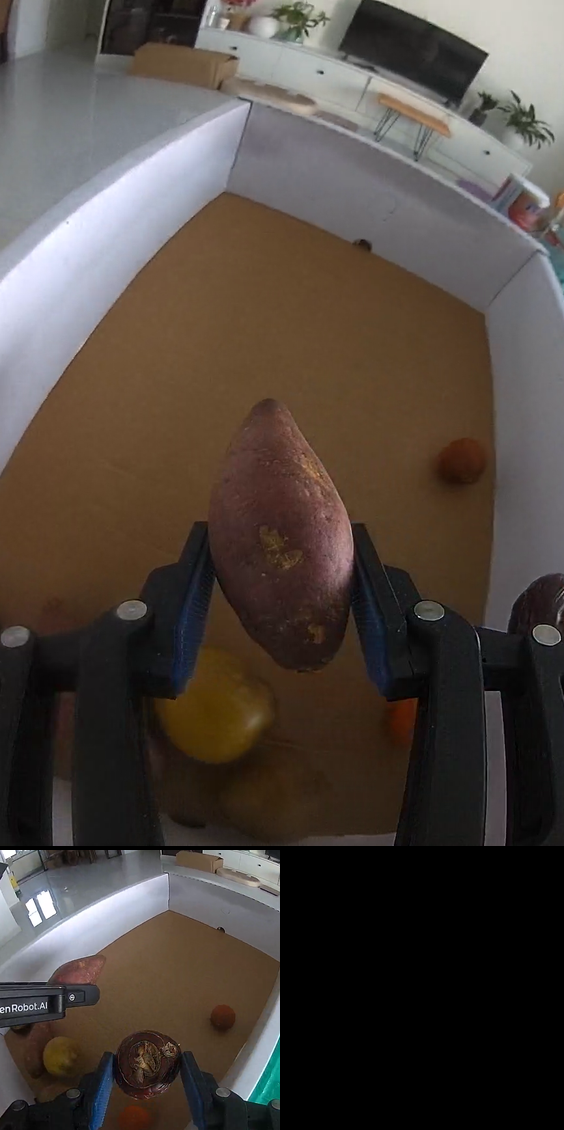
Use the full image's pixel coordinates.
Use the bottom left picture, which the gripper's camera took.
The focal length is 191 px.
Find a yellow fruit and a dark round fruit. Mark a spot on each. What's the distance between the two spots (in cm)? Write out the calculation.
Yellow fruit: pixel (60, 1056), depth: about 18.5 cm
Dark round fruit: pixel (147, 1064), depth: about 10.5 cm
Gap in the image plane: about 9.5 cm
Depth gap = 18.5 - 10.5 = 8.0 cm
Straight-line distance = sqrt(gap in the image plane^2 + depth gap^2) = sqrt(9.5^2 + 8.0^2) = 12.4 cm
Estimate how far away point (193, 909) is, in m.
0.36
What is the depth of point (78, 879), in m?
2.35
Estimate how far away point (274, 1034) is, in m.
0.13
